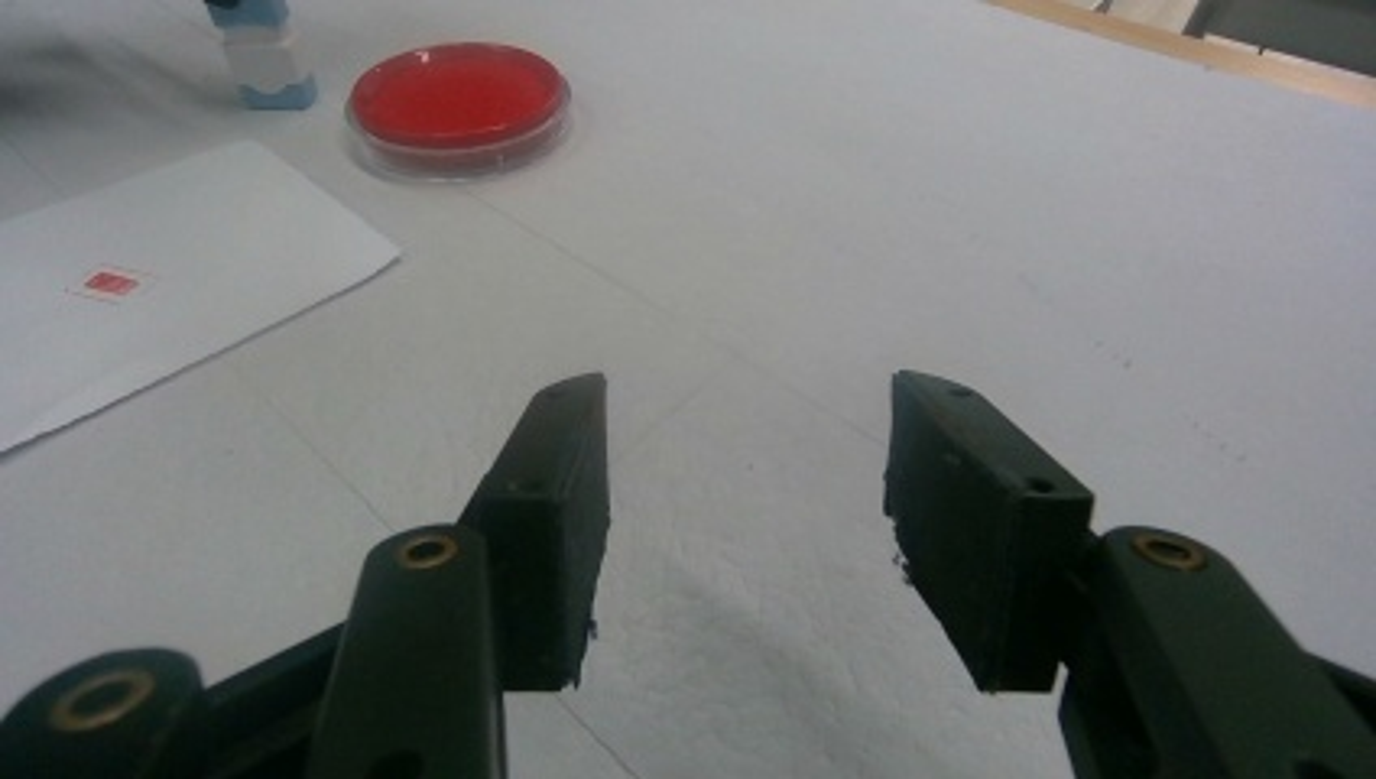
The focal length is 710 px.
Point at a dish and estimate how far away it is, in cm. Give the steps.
Location: (459, 95)
Edges: (348, 110), (566, 110)
Apparent span = 566 − 348 = 218 px
Real span ≈ 7.5 cm
Depth = focal length × real span ÷ apparent span = 710 × 7.5 ÷ 218 = 24.4 cm
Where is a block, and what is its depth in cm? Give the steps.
Location: (261, 56)
Edges: (228, 64), (292, 42)
Apparent span = √((292 − 228)² + (64 − 42)²) = 68 px
Real span ≈ 2.5 cm
Depth = focal length × real span ÷ apparent span = 710 × 2.5 ÷ 68 = 26.1 cm
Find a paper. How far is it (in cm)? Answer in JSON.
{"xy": [147, 277], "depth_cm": 20.4}
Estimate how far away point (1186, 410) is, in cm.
18.1
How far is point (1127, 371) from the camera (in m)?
0.190
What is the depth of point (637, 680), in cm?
13.2
